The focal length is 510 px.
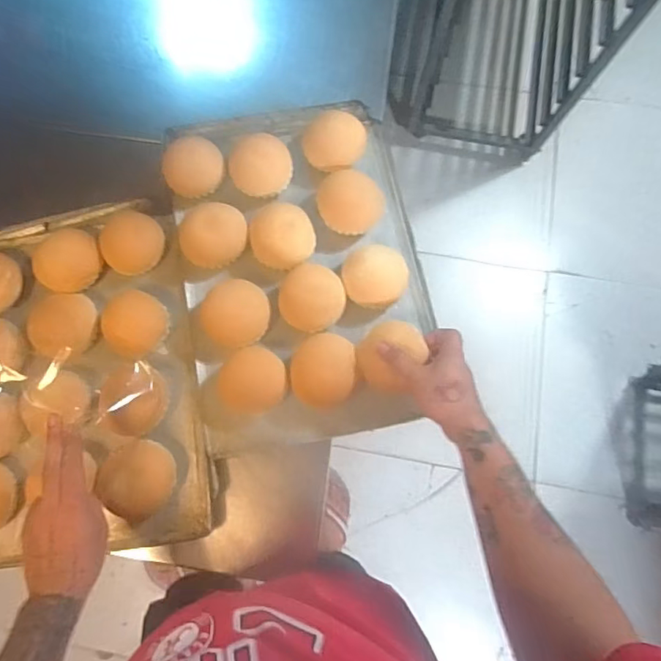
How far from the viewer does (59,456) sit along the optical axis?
53.6cm

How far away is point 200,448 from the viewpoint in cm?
67.5

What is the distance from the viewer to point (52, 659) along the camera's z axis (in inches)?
17.80

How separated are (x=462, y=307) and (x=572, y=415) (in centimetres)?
41.3

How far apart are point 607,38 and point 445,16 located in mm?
359

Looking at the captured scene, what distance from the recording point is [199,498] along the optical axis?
66.6cm

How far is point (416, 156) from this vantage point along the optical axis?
1.602 meters

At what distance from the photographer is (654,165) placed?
1.599 m

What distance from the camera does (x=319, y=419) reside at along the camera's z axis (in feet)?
2.220

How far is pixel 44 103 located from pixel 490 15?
1550 mm

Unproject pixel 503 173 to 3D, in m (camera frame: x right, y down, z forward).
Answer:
(0.540, -0.497, 1.630)

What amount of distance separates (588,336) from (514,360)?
0.206 metres

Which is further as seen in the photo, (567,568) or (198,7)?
(198,7)

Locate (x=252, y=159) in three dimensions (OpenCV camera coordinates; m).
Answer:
(-0.115, -0.250, 0.726)

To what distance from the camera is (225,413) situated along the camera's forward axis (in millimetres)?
675

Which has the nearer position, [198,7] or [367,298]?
[367,298]

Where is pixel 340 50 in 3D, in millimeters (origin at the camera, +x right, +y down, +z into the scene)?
(14, -472, 838)

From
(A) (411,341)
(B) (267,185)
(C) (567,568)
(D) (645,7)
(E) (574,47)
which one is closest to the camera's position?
(C) (567,568)

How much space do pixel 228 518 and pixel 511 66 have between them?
5.545ft

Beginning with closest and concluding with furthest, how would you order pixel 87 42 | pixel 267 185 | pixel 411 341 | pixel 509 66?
pixel 411 341, pixel 267 185, pixel 87 42, pixel 509 66

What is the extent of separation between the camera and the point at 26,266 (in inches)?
27.47

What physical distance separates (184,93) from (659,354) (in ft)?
4.662

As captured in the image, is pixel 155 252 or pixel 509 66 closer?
pixel 155 252
